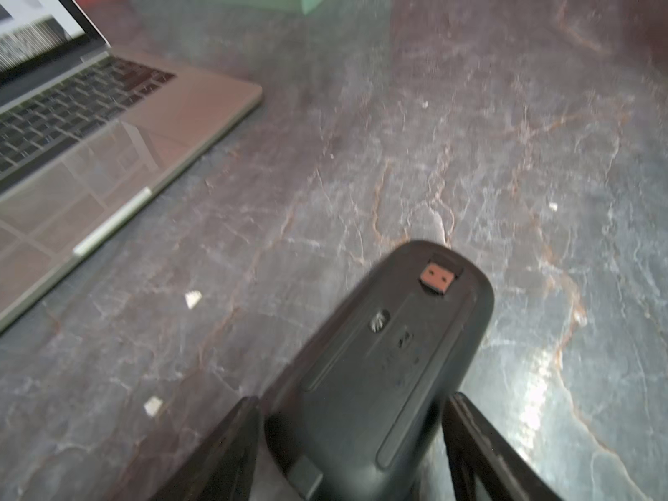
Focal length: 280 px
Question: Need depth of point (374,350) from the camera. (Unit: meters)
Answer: About 0.10 meters.

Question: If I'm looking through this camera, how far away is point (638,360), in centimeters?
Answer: About 11 centimeters.

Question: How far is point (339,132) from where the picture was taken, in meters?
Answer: About 0.22 meters.

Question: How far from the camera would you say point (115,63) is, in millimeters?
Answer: About 302 millimeters.

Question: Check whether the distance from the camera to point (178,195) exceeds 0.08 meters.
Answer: Yes.

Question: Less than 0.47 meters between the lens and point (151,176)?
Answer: Yes.

